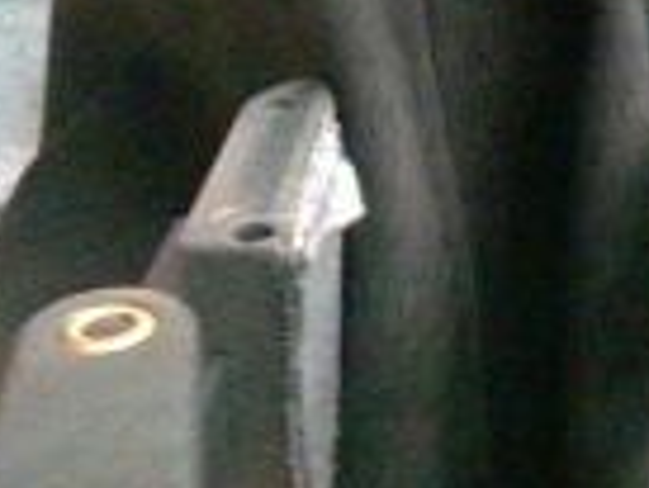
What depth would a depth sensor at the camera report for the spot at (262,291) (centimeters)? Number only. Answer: 7.9
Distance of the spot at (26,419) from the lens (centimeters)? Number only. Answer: 6.7
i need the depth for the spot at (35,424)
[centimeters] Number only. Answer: 6.6
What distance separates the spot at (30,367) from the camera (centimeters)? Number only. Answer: 7.1
